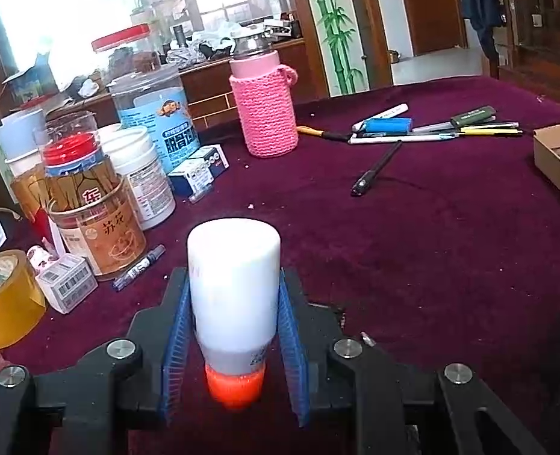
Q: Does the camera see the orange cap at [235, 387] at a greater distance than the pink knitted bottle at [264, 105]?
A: no
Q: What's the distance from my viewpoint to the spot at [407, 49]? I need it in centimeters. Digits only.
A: 434.6
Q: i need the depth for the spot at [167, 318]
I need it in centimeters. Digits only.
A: 9.2
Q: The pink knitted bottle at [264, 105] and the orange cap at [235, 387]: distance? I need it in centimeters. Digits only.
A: 42.2
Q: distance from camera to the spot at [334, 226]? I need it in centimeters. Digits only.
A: 34.9
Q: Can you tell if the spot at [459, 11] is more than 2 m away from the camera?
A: yes
